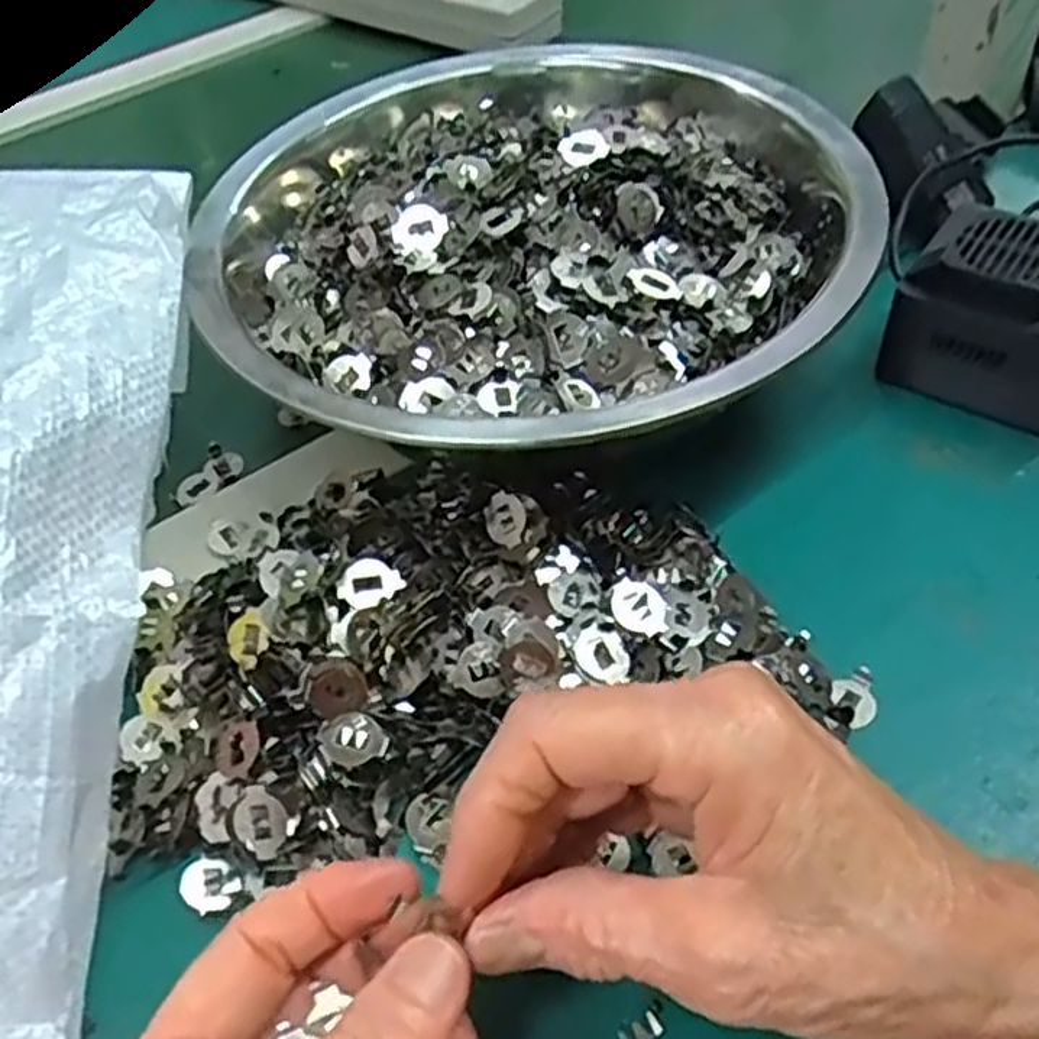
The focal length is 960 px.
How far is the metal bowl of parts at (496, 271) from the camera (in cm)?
38.8
